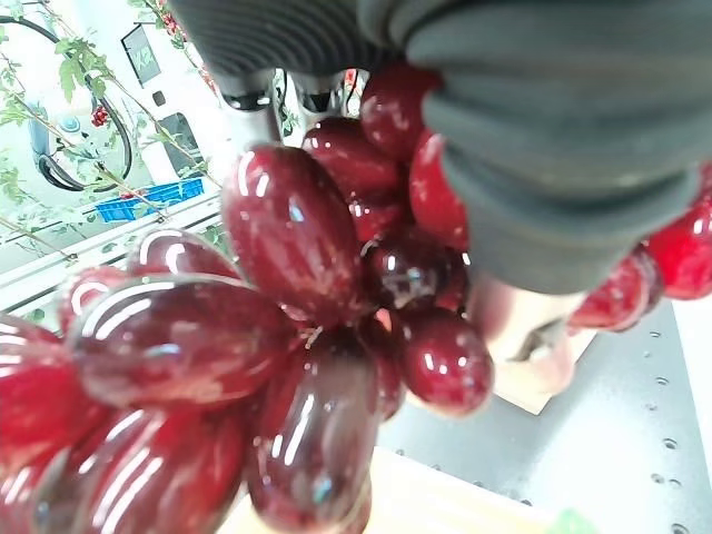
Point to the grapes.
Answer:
(279, 335)

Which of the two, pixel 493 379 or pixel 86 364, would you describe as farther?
pixel 493 379

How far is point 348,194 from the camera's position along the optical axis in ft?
0.326

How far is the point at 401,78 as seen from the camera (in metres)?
0.077

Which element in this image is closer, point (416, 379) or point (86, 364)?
point (86, 364)

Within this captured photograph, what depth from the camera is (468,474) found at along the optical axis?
36.7cm

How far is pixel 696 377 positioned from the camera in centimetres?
38.2

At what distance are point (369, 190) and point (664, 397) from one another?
44.6 cm

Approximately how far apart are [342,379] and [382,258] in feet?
0.095

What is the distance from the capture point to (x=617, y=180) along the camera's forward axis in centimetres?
4.2

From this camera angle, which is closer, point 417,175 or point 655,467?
point 417,175

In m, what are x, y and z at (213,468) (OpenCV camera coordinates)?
(-0.028, 0.033, 0.064)

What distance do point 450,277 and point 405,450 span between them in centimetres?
38.6

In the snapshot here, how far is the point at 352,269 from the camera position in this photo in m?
0.076

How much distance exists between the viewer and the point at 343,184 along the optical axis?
9.7cm

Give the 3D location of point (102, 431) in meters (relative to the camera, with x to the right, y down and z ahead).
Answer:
(-0.047, 0.026, 0.063)

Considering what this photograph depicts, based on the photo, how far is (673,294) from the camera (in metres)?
0.100
